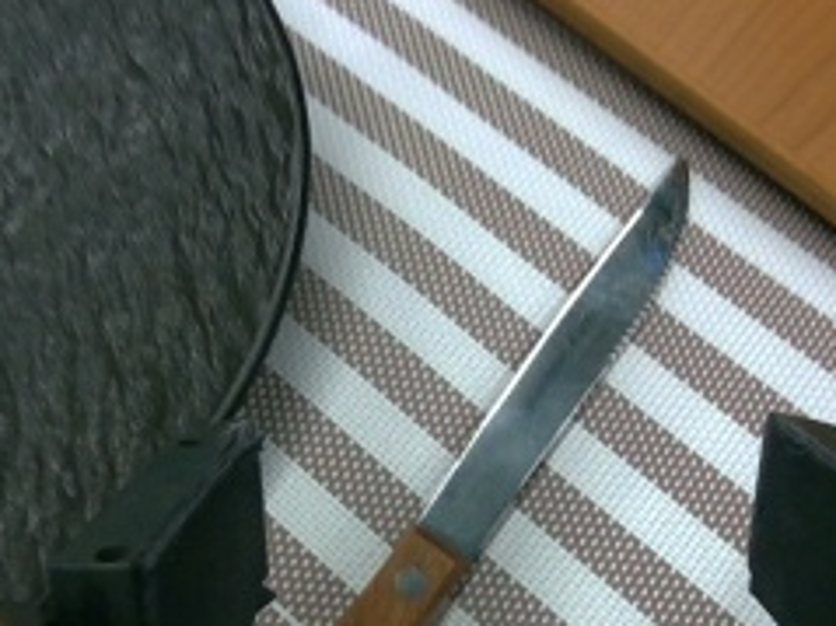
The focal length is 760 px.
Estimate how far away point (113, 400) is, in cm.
15.4
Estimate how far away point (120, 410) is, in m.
0.153
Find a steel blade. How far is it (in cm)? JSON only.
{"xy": [526, 421], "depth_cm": 16.5}
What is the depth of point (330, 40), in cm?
19.6
